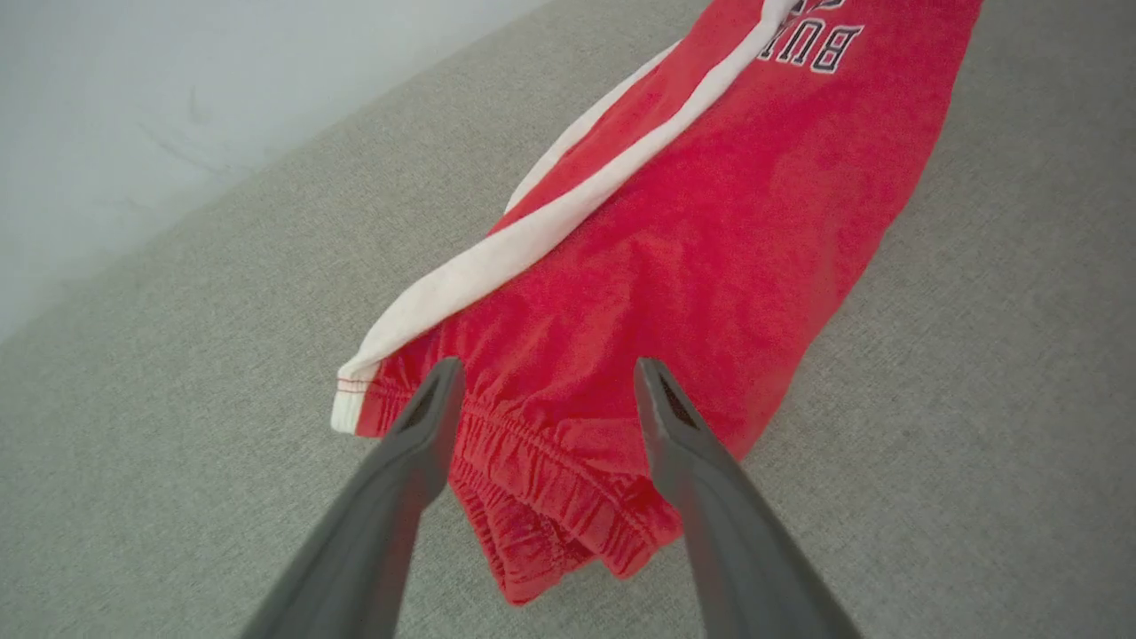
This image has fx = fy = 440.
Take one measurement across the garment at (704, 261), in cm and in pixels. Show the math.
Actual size ≈ 16.0 cm
Opposite edges: (570, 127), (801, 358)
Apparent size = sqrt((801 - 570)^2 + (358 - 127)^2) = 327 px
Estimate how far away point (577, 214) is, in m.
0.19
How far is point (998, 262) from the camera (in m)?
0.19
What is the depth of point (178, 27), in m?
0.28
